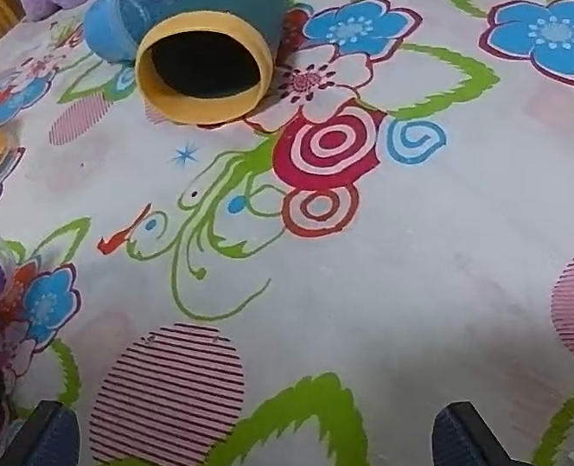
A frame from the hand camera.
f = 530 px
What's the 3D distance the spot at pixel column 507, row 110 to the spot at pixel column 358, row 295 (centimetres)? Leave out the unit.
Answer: 10.2
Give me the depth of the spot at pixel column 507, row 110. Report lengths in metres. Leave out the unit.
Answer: 0.200
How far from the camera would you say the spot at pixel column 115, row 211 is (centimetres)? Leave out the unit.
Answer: 24.4
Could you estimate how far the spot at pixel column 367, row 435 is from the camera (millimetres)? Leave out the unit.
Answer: 136
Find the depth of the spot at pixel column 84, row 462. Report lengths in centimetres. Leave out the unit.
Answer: 15.8
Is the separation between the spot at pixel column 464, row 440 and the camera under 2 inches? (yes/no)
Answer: no
